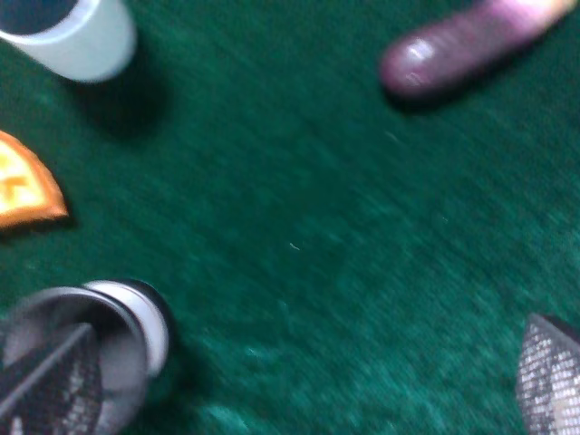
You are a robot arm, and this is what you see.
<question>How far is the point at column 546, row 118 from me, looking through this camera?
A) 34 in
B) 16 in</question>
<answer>B</answer>
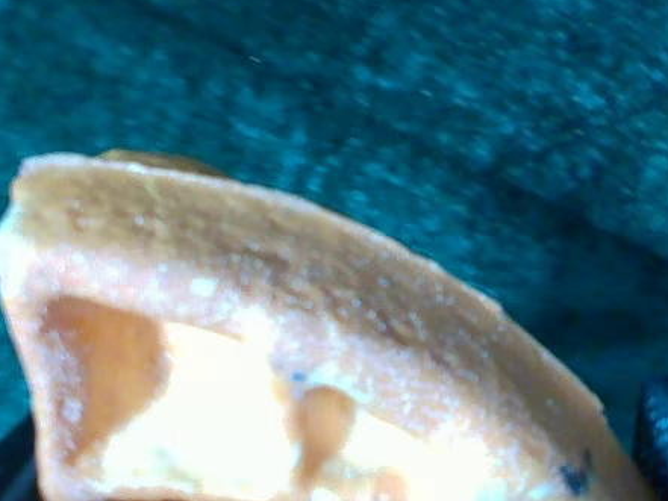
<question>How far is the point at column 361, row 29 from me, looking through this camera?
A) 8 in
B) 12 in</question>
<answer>A</answer>
